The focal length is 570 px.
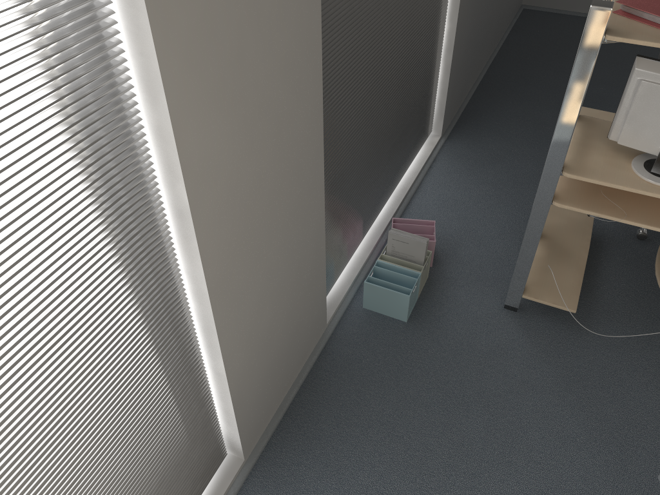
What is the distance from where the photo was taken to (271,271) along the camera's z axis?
207cm

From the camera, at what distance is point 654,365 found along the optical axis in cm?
275

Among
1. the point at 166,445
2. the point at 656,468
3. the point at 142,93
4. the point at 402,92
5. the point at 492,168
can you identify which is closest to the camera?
the point at 142,93

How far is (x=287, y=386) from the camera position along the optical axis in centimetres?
259

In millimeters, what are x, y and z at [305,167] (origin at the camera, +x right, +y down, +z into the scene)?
(-91, -293, 2089)

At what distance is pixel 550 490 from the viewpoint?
7.56ft

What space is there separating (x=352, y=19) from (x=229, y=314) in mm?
1273

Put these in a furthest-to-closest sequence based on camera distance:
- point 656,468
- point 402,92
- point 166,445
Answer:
point 402,92 > point 656,468 > point 166,445

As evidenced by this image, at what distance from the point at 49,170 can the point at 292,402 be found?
5.81ft

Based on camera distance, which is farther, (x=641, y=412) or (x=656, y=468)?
(x=641, y=412)

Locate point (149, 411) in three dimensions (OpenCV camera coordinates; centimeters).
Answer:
(-54, 49, 169)

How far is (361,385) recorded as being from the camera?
106 inches

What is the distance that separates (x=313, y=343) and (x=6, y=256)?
183 centimetres

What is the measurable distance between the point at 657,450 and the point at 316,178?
72.7 inches

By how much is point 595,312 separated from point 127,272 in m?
2.49

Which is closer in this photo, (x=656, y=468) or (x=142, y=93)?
(x=142, y=93)

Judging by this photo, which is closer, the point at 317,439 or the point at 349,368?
the point at 317,439

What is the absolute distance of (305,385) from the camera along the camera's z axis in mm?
2682

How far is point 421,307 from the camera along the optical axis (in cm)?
304

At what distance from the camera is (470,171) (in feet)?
13.1

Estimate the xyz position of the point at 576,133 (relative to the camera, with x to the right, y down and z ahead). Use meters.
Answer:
(1.14, -0.53, 2.65)

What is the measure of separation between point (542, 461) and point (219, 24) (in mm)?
2104

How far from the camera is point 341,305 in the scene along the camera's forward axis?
9.90 feet
